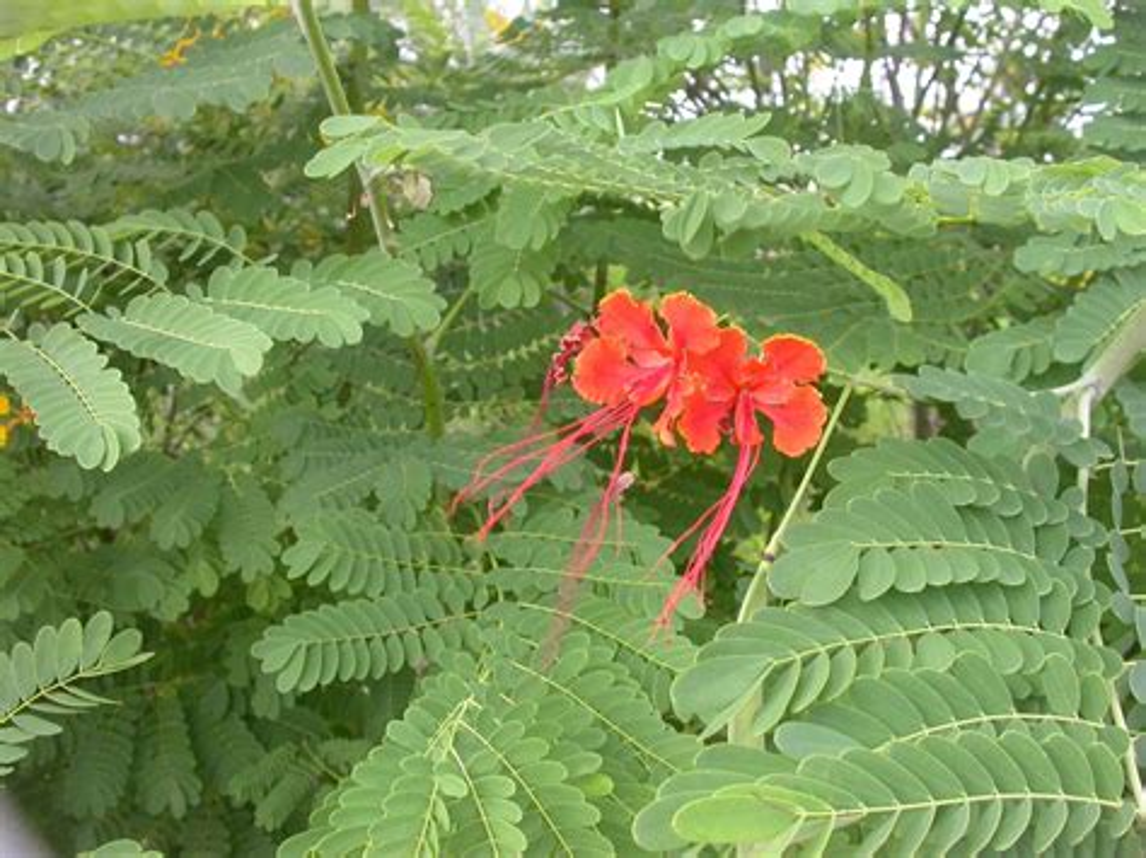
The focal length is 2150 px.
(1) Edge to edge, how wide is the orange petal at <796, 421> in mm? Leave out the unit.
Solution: 17
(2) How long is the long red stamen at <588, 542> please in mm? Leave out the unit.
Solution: 79
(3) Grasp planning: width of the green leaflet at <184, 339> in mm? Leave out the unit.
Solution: 19
